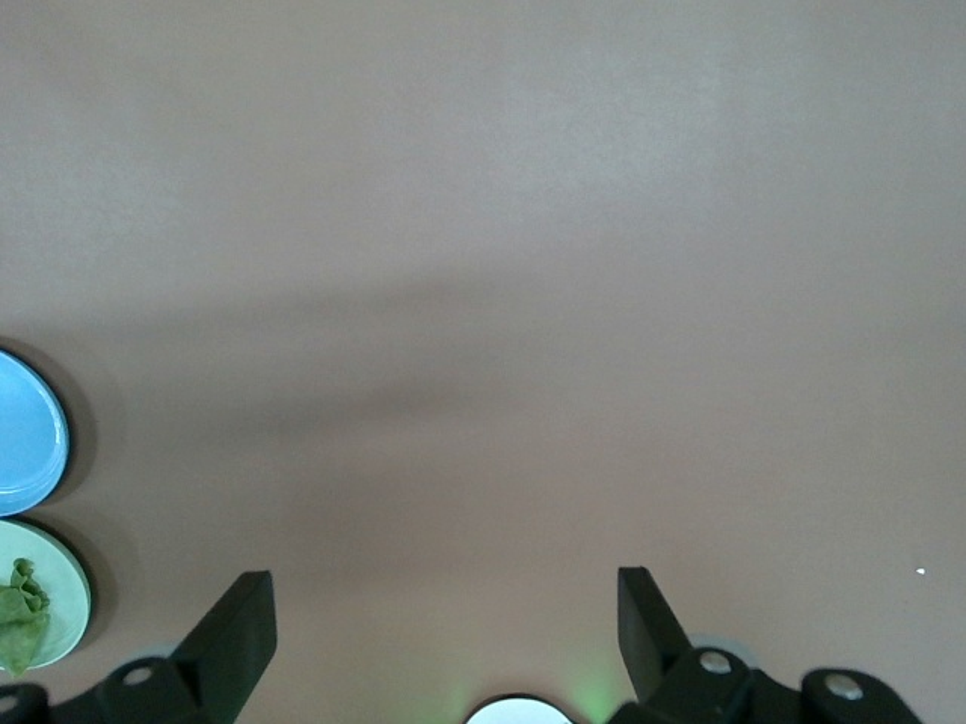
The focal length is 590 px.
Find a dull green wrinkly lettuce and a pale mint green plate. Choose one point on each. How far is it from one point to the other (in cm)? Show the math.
Dull green wrinkly lettuce: pixel (24, 604), depth ~ 66.5 cm
Pale mint green plate: pixel (58, 572), depth ~ 66.1 cm
Gap across the image ~ 5.6 cm
Depth gap = 66.5 - 66.1 = 0.4 cm
Distance = sqrt(gap across the image**2 + depth gap**2) = sqrt(5.6**2 + 0.4**2) = 5.6 cm
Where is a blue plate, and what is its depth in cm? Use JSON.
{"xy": [35, 444], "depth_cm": 62.4}
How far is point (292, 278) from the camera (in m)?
0.583
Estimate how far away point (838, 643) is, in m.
0.672
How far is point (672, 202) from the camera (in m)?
0.555
